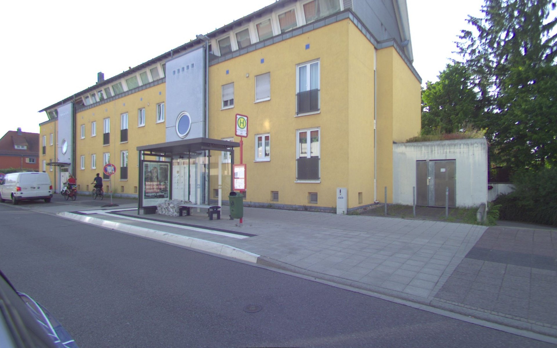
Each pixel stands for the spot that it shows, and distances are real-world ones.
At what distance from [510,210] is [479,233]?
1684cm

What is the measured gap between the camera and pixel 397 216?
10261 millimetres

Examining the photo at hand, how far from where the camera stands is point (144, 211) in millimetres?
11286

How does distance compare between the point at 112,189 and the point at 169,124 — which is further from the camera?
the point at 112,189

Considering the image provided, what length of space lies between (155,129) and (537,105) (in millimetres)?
25169

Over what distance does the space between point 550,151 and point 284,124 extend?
20.4m

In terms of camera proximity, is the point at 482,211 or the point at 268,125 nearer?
the point at 482,211

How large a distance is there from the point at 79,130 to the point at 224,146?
24.4m

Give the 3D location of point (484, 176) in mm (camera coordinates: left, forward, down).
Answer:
(-8272, 11360, 124)

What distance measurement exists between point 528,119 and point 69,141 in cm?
3699

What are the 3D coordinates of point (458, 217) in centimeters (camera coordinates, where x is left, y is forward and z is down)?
(-623, 977, 144)

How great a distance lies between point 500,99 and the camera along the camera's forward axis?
22.6 metres

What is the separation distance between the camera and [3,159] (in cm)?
5076

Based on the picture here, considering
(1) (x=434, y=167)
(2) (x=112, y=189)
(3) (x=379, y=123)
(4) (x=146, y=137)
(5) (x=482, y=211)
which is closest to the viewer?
(5) (x=482, y=211)

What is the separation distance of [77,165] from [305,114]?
25.1 m

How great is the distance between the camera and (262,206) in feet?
44.6

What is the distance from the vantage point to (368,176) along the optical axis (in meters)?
12.8

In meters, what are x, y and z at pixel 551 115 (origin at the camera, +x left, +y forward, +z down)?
(-17.76, 18.53, -3.59)

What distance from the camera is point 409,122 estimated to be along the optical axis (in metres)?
16.2

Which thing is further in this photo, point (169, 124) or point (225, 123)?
point (169, 124)

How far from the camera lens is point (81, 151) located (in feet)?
87.8

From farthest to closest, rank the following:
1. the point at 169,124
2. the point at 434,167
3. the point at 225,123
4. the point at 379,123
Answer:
the point at 169,124 > the point at 225,123 > the point at 379,123 > the point at 434,167

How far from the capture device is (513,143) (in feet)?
68.0
